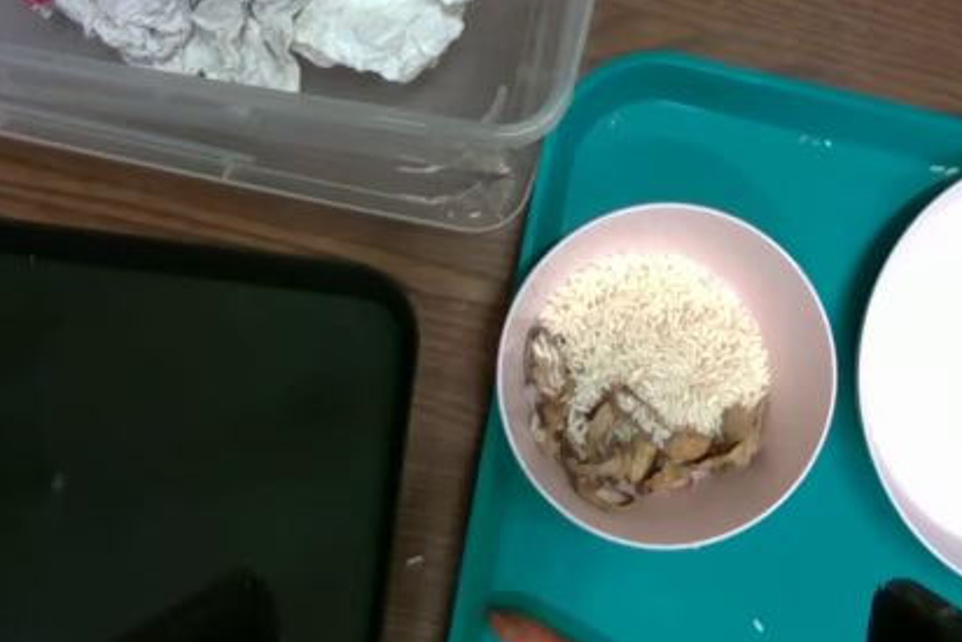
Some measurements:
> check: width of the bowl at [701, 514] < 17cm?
Yes
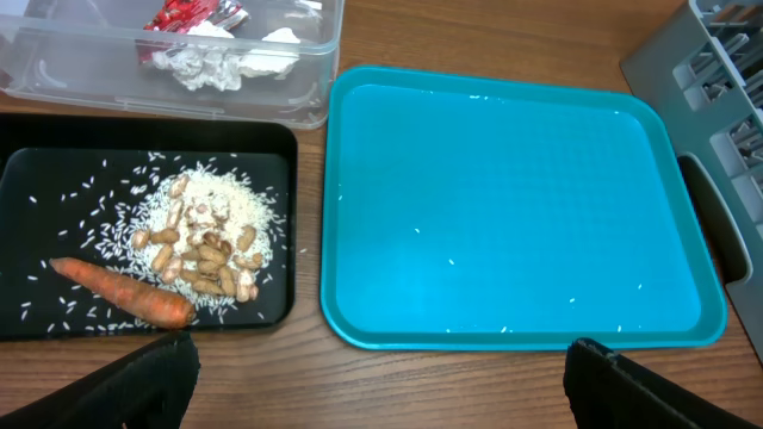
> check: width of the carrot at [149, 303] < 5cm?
Yes
